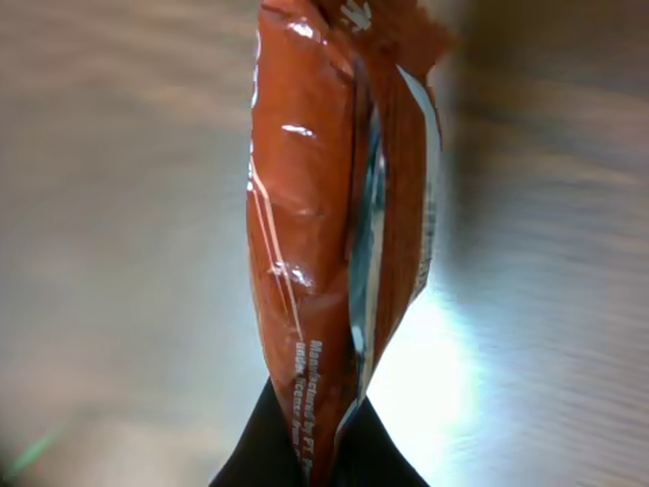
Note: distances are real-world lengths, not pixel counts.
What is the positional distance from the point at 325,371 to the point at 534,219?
10.7cm

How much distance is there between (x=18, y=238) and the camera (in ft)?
0.810

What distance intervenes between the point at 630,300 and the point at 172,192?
0.176 m

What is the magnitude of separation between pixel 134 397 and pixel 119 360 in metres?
0.027

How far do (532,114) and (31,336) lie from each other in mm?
318

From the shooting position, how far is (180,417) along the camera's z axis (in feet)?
0.849

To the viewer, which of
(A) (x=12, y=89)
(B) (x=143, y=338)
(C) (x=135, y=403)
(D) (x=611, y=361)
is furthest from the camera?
(C) (x=135, y=403)

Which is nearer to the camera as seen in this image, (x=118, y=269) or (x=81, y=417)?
(x=118, y=269)

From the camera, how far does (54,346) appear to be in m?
0.280

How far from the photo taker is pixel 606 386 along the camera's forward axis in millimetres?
156

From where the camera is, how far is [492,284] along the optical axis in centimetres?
15.6

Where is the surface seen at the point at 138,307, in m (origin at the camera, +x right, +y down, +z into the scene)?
(-0.101, 0.035, 0.232)

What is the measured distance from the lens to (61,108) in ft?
0.639

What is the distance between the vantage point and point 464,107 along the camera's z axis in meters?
0.136

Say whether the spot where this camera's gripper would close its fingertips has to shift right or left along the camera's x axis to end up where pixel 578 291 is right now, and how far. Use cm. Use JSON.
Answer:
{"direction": "right", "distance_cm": 8.8}

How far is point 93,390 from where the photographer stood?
284 mm

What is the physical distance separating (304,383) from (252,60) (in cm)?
12.6

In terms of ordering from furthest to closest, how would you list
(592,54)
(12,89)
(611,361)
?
(12,89)
(611,361)
(592,54)

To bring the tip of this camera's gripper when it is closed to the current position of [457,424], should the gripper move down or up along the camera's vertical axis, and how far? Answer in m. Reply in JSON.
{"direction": "down", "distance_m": 0.041}

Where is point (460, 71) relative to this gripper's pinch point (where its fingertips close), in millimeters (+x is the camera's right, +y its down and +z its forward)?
(46, -86, 38)

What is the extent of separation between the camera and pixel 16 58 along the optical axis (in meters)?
0.192

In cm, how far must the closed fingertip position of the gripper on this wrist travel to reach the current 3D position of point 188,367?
16.1

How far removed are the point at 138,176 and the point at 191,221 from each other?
3.2cm

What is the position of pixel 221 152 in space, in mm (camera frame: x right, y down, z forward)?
(-42, -37, 174)

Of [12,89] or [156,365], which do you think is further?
[156,365]

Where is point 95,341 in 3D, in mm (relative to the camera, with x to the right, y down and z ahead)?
(-140, 60, 260)

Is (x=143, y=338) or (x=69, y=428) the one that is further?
(x=69, y=428)
